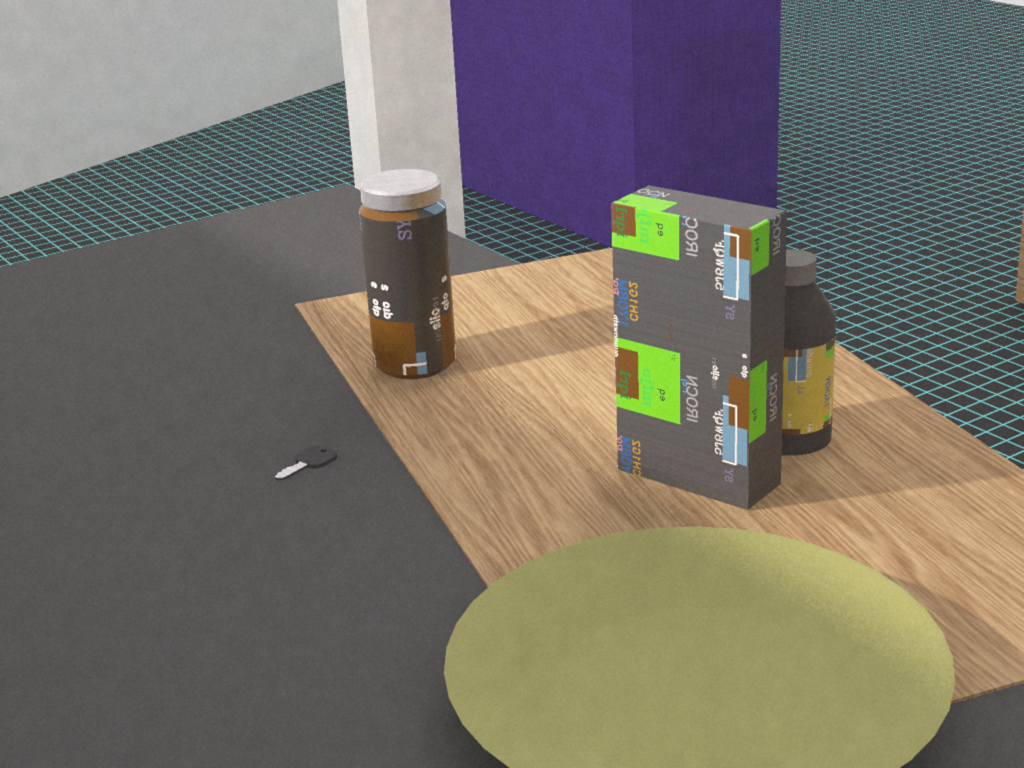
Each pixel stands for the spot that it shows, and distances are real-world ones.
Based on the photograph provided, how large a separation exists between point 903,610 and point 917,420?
26.8 cm

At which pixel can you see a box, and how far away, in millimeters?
(699, 342), 932 millimeters

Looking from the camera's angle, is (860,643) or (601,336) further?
(601,336)

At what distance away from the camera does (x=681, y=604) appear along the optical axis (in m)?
0.857

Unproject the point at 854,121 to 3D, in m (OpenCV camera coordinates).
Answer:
(1.032, -0.791, 4.799)

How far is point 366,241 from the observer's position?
1.118m

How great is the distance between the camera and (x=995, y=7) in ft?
20.107

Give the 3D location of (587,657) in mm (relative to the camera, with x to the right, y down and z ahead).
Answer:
(39, 140, 818)

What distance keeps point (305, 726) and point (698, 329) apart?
0.324 m

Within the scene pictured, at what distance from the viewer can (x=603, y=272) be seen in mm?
1331

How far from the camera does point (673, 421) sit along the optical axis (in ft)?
3.171

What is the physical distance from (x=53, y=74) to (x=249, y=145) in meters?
0.619

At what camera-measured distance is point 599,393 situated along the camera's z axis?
111.6 centimetres

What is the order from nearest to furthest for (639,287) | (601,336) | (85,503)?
1. (639,287)
2. (85,503)
3. (601,336)

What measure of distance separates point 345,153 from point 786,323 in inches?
153.28

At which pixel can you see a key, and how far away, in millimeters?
(309, 460), 1042 millimeters

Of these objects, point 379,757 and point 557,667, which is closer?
point 379,757

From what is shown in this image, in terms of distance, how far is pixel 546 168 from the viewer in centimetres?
403.4

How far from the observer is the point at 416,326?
1.130 m
